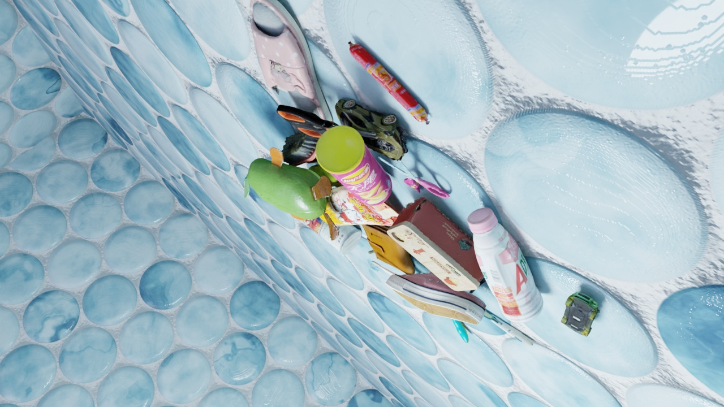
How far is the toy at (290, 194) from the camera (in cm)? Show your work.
Edge pixels: (244, 183), (337, 230)
Actual span parallel to the image plane ~ 21.0 cm
Apparent span = sqrt((337 - 244)**2 + (230 - 183)**2) = 104 px
Focal length ~ 520 px
Depth = focal length * actual span / apparent span = 520 * 21.0 / 104 = 105.0 cm
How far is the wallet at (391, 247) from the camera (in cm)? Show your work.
Edge pixels: (365, 224), (410, 274)
Actual span parallel to the image plane ~ 14.6 cm
Apparent span = sqrt((410 - 365)**2 + (274 - 224)**2) = 67 px
Depth = focal length * actual span / apparent span = 520 * 14.6 / 67 = 113.3 cm
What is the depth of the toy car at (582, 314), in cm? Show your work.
Edge pixels: (587, 295), (572, 329)
Actual span parallel to the image plane ~ 5.5 cm
Apparent span = sqrt((587 - 572)**2 + (329 - 295)**2) = 37 px
Depth = focal length * actual span / apparent span = 520 * 5.5 / 37 = 77.3 cm
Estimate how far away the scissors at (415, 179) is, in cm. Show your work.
Edge pixels: (374, 154), (449, 195)
Actual span parallel to the image plane ~ 13.4 cm
Apparent span = sqrt((449 - 374)**2 + (195 - 154)**2) = 85 px
Depth = focal length * actual span / apparent span = 520 * 13.4 / 85 = 82.0 cm
